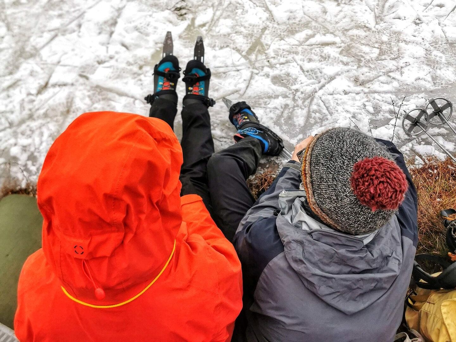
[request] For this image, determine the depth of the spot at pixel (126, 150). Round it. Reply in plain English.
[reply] I'd say 58 cm.
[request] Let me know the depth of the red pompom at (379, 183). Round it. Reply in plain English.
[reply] Somewhere near 64 cm.
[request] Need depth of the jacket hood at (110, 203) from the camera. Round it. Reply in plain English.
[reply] Approximately 56 cm.
